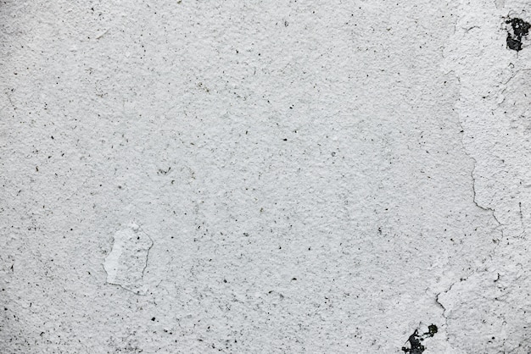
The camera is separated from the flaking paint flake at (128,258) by 77 cm.
